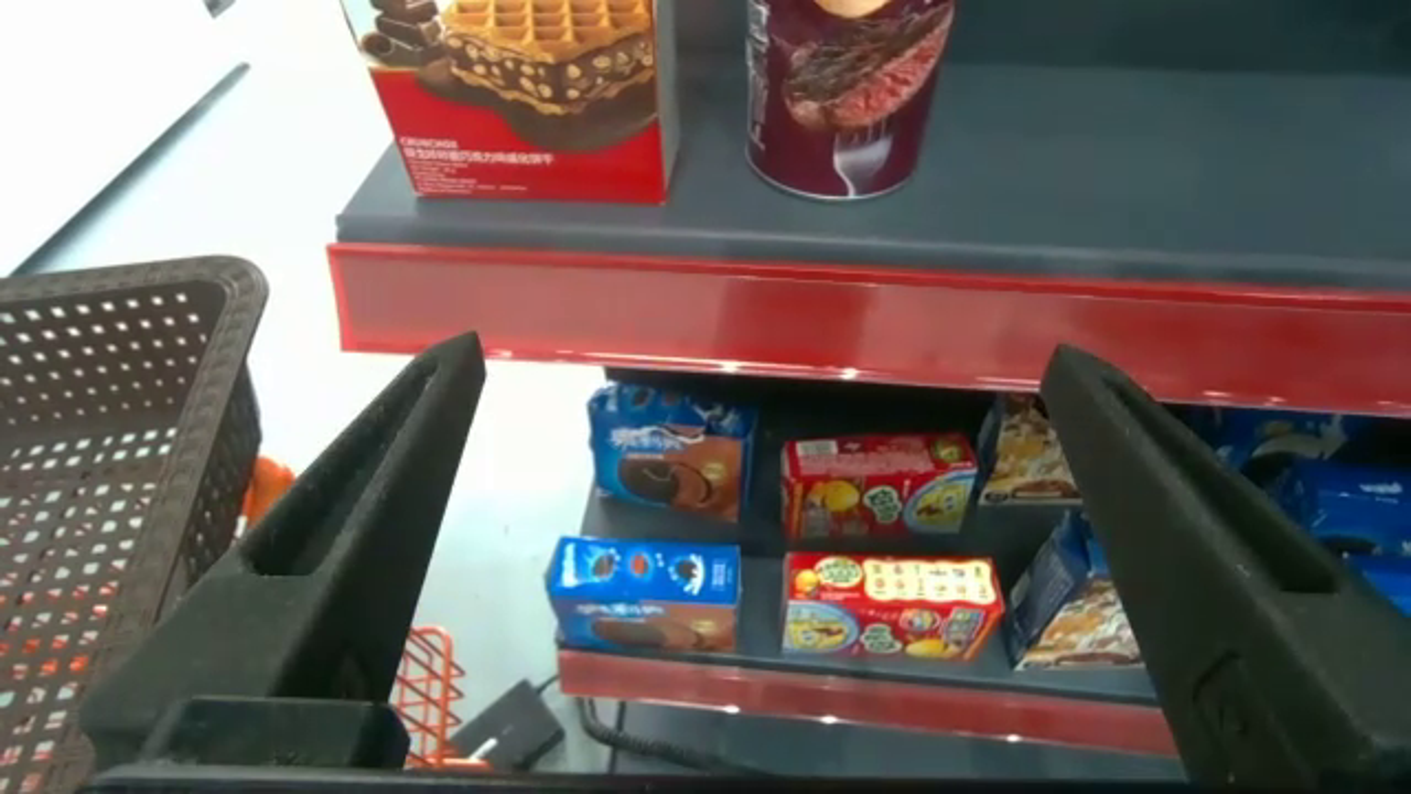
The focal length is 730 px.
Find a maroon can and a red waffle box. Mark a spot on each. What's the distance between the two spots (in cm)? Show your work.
Maroon can: pixel (845, 54), depth ≈ 21.6 cm
Red waffle box: pixel (525, 84), depth ≈ 22.5 cm
Difference across the image ≈ 9.8 cm
Depth difference = 22.5 - 21.6 = 0.9 cm
Total distance = sqrt(difference across the image^2 + depth difference^2) = sqrt(9.8^2 + 0.9^2) = 9.8 cm
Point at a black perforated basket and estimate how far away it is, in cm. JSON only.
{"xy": [128, 415], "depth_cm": 35.5}
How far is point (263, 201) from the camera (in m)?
1.775
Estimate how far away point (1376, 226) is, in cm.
24.0
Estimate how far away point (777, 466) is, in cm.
62.8
